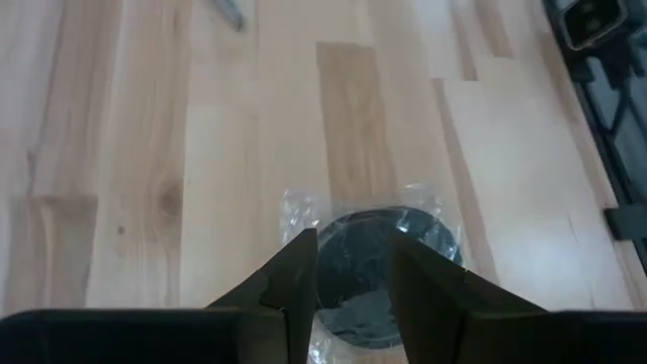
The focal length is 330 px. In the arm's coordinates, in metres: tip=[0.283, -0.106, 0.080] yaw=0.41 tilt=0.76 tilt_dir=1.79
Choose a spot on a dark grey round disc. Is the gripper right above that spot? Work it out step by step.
Dark grey round disc: pixel (354, 302)
Where the gripper would land: (321, 271)
Offset right in the image ≈ 0.018 m
Offset up in the image ≈ -0.016 m
Image right, in the arm's axes = (cos(yaw), sin(yaw)) = (cos(0.41), sin(0.41)) = (0.917, 0.399)
Image up, in the arm's axes = (-sin(yaw), cos(yaw)) = (-0.399, 0.917)
Move = offset right × image right + offset up × image up = 0.018 × (0.917, 0.399) + (-0.016) × (-0.399, 0.917) = (0.023, -0.007) m
Target = tip + move = (0.283, -0.106) + (0.023, -0.007) = (0.306, -0.113) m
Distance to move = √(0.023² + (-0.007)²) = 0.024 m
Lined up (within 0.02 m)? 0.024 ≥ 0.02, so no
